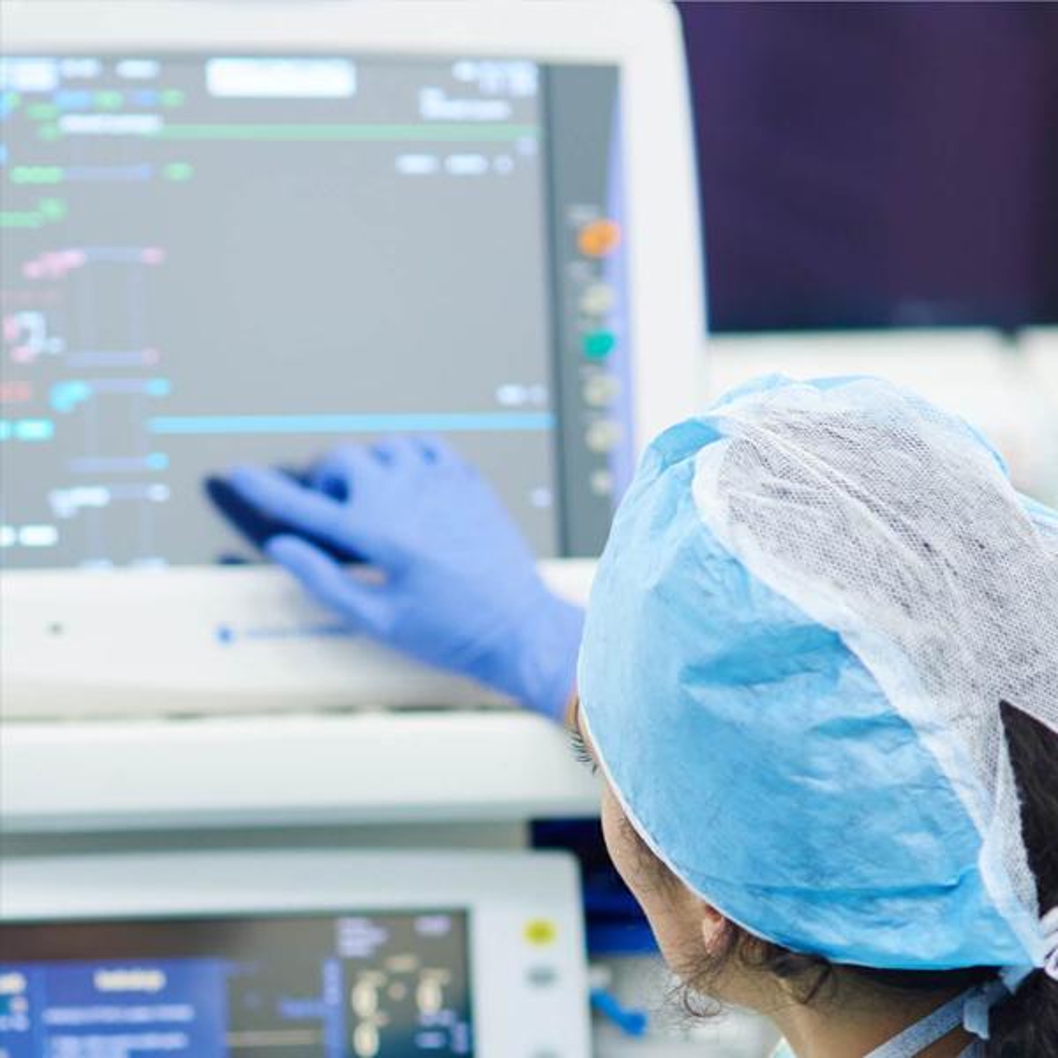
Prompt: Grasp planning: width of the blue nitrile glove at (425,565)? Give it in cm. Leave out the unit.
Response: 10

